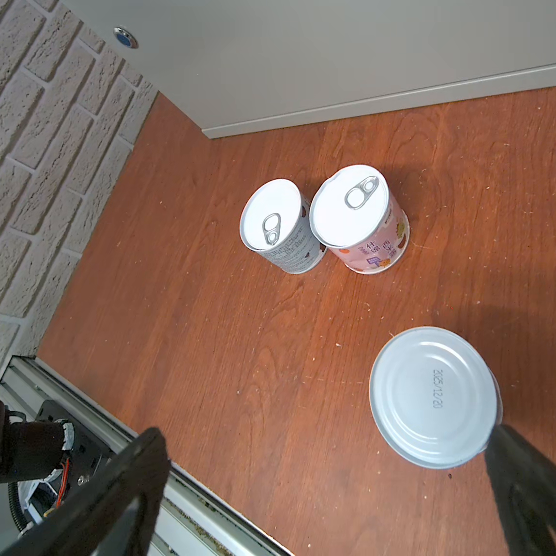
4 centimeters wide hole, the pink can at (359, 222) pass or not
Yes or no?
No
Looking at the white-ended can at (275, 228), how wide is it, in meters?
0.065 meters
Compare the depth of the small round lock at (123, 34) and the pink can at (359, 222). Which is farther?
The small round lock
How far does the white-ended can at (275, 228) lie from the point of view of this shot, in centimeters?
31.8 centimeters
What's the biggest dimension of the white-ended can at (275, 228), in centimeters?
9.5 centimeters
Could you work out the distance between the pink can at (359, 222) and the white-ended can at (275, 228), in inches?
3.6 inches
